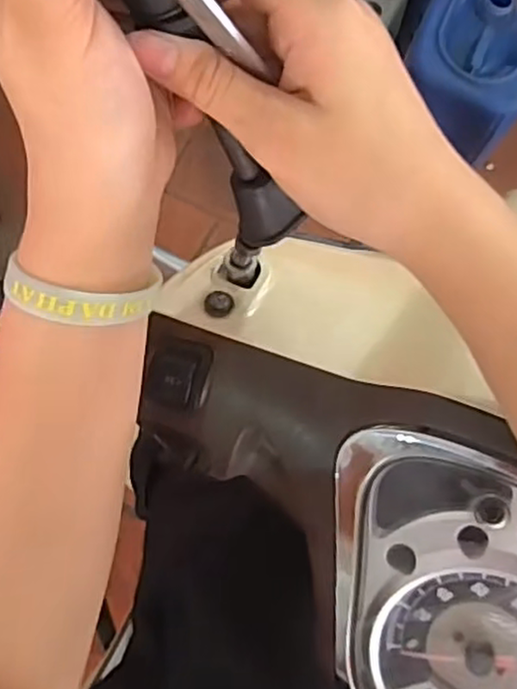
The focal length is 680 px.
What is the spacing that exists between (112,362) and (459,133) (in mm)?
1087

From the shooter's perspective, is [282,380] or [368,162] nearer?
[368,162]

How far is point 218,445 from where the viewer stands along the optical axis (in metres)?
0.323

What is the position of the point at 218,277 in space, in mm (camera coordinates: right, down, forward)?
(-18, -33, 318)

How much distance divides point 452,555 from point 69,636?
160 millimetres

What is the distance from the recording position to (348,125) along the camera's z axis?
192 millimetres

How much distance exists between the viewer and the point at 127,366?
266 mm

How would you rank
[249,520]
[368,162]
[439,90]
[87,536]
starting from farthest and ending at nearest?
[439,90] → [249,520] → [87,536] → [368,162]

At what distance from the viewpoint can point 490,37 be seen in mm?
1198

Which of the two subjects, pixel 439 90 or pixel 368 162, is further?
pixel 439 90

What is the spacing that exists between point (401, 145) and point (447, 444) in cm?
13.4

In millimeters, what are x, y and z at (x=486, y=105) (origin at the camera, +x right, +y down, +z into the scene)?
(404, -423, 1132)

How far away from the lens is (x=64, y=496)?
0.864 ft

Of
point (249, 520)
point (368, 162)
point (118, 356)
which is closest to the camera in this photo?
point (368, 162)

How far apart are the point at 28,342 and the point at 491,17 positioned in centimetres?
128.1

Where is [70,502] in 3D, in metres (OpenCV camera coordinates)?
(-0.069, 0.056, 0.265)

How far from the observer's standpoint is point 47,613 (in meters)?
0.278

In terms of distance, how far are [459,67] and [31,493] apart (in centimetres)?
114.7

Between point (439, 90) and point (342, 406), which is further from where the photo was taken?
point (439, 90)

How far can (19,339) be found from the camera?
0.790 ft

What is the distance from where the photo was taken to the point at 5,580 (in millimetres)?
273

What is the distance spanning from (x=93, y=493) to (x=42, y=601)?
0.043 metres

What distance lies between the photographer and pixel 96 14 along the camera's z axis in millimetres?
181
